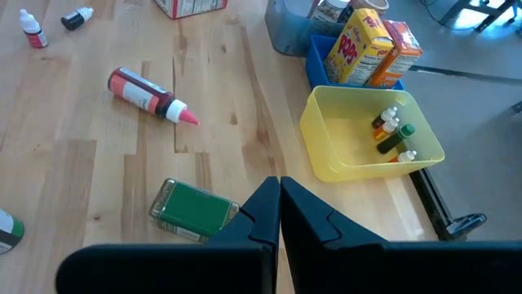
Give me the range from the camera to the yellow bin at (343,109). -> 422 millimetres
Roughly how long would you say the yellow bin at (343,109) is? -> 189 millimetres
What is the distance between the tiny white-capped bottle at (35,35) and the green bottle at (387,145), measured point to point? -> 514 millimetres
